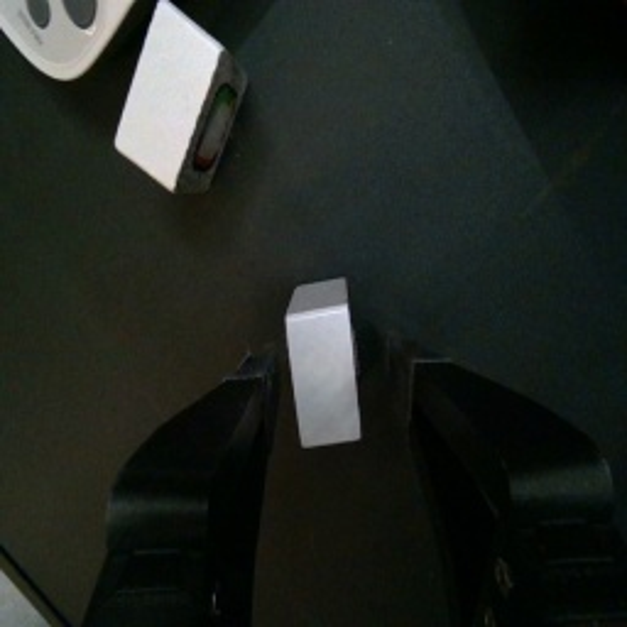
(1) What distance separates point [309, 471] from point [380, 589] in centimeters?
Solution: 5.2 cm
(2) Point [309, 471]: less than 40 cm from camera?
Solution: yes
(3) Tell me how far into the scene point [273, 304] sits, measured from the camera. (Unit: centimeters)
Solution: 15.5 cm
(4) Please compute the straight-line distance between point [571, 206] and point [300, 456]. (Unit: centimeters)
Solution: 12.7 cm
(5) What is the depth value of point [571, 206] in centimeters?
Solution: 13.8 cm
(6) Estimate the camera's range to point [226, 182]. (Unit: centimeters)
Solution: 14.9 cm
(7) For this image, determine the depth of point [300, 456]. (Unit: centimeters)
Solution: 16.4 cm
